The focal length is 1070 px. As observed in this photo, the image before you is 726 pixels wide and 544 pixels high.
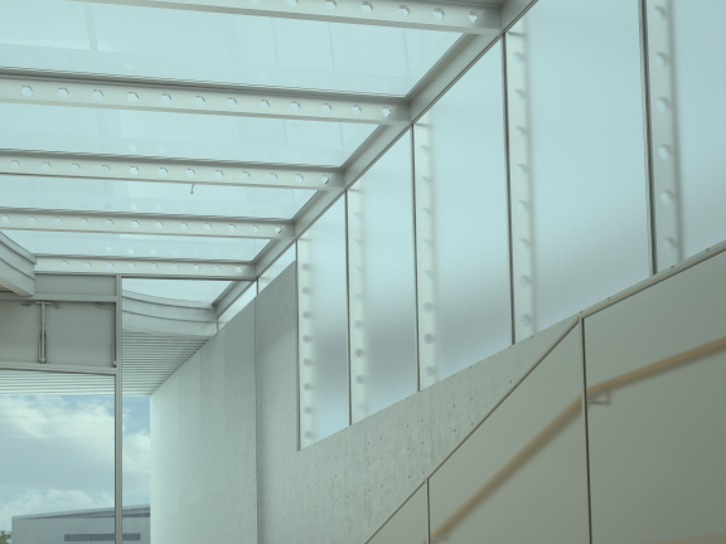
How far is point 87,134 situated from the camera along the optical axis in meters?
10.8

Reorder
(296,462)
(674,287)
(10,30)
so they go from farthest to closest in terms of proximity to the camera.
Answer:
(296,462) > (10,30) > (674,287)

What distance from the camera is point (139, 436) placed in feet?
46.0

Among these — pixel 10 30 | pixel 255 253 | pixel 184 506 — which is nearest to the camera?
pixel 10 30

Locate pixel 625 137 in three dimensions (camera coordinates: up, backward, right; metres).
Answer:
(0.80, -7.53, 1.67)

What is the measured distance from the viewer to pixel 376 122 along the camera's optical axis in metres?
10.7

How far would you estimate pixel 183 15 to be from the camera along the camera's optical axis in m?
8.93

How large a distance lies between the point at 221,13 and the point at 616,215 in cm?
352

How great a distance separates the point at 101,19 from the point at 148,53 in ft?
2.17

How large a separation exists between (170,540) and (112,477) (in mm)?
1136

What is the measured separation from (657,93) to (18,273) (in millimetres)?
8941

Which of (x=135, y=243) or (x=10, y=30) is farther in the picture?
(x=135, y=243)

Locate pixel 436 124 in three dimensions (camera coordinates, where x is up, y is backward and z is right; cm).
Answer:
(125, -1030, 63)

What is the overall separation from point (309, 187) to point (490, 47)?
322 centimetres

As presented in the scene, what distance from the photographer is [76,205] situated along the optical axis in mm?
12632

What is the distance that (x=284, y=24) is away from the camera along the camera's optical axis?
9.25m

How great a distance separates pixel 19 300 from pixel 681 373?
37.3 feet

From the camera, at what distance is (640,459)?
4282mm

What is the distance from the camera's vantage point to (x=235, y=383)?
1474cm

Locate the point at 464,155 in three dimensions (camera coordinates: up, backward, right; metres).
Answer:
(0.93, -9.70, 0.83)

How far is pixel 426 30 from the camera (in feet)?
31.6

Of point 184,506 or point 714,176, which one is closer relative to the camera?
point 714,176

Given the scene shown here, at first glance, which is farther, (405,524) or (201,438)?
(201,438)
